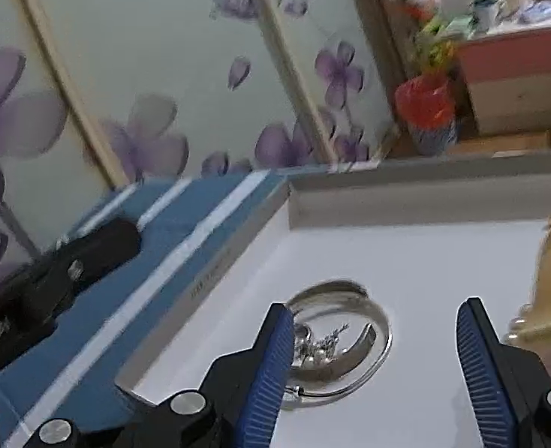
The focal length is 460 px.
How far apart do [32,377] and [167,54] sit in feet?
3.502

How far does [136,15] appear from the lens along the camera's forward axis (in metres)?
1.137

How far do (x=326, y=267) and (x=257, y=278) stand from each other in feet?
0.174

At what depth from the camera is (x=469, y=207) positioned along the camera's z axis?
27.7cm

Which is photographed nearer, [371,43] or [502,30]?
[502,30]

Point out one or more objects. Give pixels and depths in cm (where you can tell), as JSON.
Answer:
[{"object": "tray", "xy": [528, 190], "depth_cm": 25.2}, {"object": "bangles", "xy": [340, 341]}]

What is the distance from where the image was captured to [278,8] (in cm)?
153.1

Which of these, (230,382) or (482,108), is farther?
(482,108)

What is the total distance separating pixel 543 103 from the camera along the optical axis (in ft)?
5.318

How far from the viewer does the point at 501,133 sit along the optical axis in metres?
1.817

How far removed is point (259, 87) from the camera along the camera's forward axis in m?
1.515

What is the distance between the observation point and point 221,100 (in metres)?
1.389

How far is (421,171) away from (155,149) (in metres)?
1.016

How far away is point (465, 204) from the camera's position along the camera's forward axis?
279mm

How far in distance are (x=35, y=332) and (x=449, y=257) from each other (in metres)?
0.220

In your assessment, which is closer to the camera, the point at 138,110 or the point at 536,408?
the point at 536,408

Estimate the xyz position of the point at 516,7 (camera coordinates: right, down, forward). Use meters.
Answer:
(0.982, -0.923, 1.612)

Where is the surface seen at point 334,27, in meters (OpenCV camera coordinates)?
(0.223, -0.820, 1.807)
